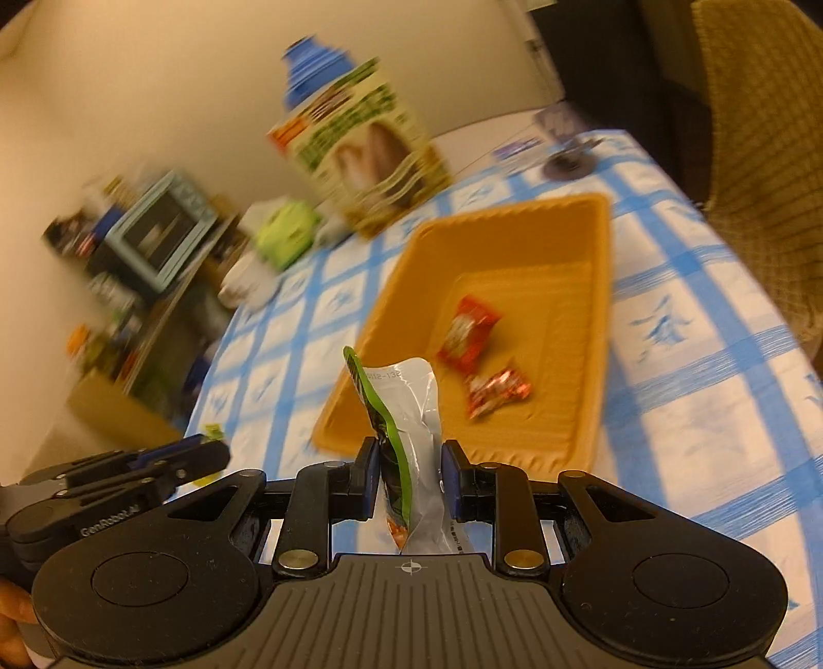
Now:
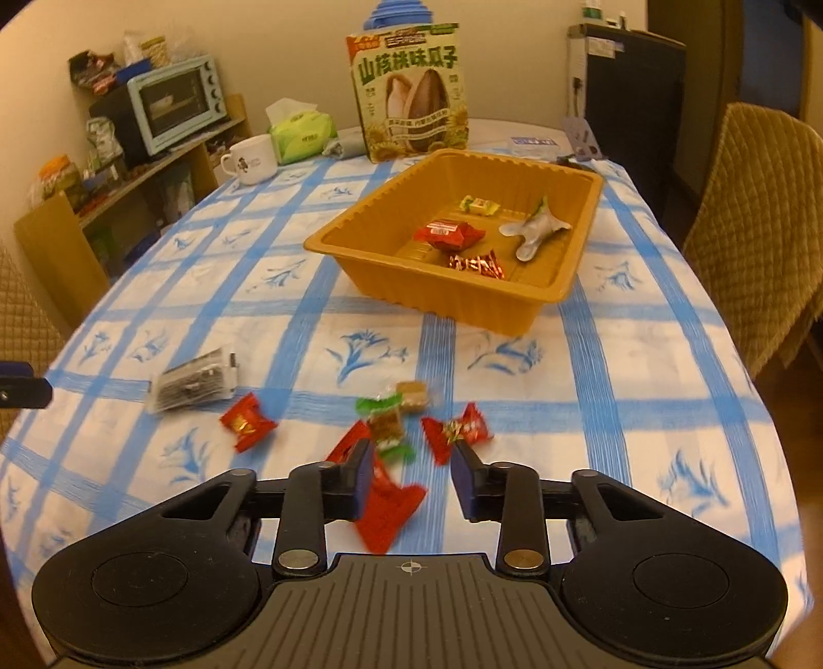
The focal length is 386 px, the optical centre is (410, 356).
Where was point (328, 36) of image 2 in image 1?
[273, 105]
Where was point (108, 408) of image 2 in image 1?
hidden
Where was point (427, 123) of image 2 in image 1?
[399, 179]
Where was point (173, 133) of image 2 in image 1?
[174, 260]
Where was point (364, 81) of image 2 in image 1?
[312, 168]
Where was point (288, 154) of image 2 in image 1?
[283, 258]
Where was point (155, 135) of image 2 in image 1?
[158, 270]
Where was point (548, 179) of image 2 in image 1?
[545, 220]
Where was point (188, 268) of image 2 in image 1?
[230, 438]
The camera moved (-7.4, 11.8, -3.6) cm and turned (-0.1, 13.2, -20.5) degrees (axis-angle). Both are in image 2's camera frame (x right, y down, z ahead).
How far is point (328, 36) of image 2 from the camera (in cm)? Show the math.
Match in image 1: (273, 105)
Lens distortion: too large to triangulate
Depth ≈ 97.6 cm
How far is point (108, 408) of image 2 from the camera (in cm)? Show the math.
Match in image 1: hidden, so can't triangulate
Depth ≈ 28.9 cm
